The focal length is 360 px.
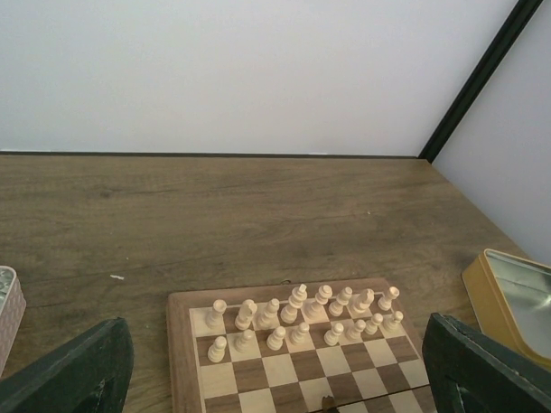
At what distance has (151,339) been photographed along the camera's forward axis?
359mm

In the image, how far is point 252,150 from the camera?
71.1cm

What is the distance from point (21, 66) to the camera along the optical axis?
46.2cm

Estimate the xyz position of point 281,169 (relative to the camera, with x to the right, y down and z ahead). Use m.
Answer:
(0.011, -0.069, 0.666)

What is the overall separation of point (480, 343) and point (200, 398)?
29.4cm

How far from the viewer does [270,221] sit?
54.8cm

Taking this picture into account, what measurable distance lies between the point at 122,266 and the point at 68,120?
0.27 meters

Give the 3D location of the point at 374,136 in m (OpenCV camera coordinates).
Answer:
(0.228, -0.163, 0.818)

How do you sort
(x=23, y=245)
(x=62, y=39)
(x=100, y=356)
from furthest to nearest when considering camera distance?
(x=62, y=39) → (x=23, y=245) → (x=100, y=356)

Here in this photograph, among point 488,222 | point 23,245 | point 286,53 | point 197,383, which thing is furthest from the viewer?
point 488,222

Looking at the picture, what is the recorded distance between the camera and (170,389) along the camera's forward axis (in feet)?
1.08

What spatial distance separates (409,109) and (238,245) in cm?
54.7

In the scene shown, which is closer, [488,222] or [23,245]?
[23,245]

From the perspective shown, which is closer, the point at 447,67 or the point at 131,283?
the point at 131,283

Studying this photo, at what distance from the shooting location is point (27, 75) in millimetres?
472

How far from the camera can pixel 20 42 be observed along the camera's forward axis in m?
0.44

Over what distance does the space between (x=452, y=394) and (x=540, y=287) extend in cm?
66.2

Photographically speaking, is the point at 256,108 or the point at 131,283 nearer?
the point at 131,283

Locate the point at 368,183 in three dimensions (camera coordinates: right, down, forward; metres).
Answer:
(0.187, -0.045, 0.714)

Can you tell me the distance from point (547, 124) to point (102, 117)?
0.82 m

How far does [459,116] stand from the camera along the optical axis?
0.84 meters

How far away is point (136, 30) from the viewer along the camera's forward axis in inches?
19.06

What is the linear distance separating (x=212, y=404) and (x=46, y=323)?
0.601 feet
